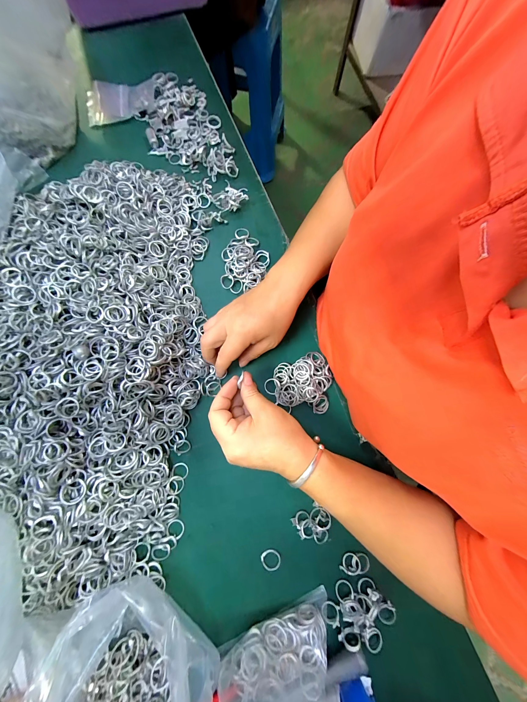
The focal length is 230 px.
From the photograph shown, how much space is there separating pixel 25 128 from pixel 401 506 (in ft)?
2.180

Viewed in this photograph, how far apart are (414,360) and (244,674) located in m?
0.355

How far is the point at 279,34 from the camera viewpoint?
0.788 metres

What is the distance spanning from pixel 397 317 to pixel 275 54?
117.4 centimetres

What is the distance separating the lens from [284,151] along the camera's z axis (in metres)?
1.167

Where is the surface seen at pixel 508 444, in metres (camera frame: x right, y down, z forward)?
(0.139, 0.053, 0.133)

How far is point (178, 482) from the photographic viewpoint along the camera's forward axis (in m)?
0.296

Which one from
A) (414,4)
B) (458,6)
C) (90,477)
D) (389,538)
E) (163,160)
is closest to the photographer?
(458,6)

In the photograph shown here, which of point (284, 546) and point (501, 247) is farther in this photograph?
point (284, 546)

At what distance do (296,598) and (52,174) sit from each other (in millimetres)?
698

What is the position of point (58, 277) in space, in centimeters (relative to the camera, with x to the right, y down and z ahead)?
(-24.5, -8.7, 27.9)

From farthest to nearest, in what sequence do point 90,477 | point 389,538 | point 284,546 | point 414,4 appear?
1. point 414,4
2. point 284,546
3. point 90,477
4. point 389,538

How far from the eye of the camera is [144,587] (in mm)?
223

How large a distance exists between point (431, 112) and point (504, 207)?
0.090 metres

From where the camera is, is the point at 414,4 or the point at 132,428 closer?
the point at 132,428

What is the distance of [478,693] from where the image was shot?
260 mm

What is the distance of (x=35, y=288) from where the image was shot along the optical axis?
0.276 meters

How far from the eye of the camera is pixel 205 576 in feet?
0.904

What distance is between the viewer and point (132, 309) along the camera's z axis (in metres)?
0.284

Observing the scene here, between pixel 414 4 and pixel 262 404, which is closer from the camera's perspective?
pixel 262 404

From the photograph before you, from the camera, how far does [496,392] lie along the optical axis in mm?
140

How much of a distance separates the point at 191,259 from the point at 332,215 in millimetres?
202

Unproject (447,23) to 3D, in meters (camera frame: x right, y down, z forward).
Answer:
(0.115, -0.205, 0.146)
